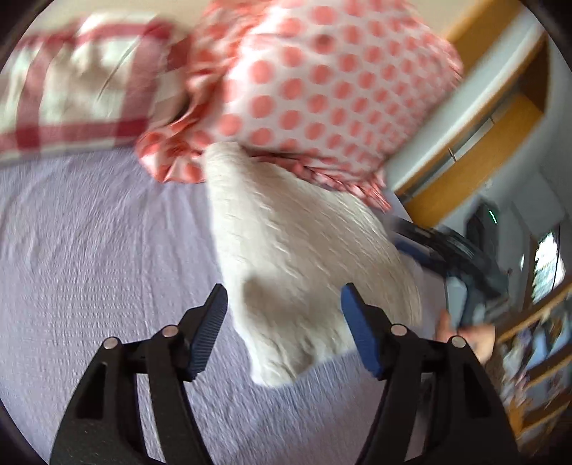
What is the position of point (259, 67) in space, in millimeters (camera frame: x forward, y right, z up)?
(194, -29, 187)

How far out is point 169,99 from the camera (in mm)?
174

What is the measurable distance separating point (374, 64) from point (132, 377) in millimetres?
383

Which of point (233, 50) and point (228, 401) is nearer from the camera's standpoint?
point (228, 401)

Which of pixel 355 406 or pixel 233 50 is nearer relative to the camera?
pixel 355 406

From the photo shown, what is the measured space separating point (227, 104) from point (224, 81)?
3.0 centimetres

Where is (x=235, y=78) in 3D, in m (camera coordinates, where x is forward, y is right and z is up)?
(0.203, -0.057, 0.179)

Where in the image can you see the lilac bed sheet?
[89, 258]

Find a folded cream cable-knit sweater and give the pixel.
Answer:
(297, 258)

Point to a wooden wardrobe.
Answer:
[483,150]

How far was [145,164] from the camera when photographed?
0.20 meters

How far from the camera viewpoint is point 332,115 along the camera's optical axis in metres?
0.28

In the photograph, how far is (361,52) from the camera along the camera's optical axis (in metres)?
0.20

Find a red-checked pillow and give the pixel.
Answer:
(72, 100)

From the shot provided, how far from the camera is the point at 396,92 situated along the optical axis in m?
0.27

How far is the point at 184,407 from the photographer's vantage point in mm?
40

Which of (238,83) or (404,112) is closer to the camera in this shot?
(238,83)

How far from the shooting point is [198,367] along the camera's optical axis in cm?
6.7

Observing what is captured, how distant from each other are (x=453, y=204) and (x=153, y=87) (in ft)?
5.61

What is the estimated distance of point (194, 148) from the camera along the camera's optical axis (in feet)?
0.79

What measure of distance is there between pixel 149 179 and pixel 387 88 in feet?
1.16
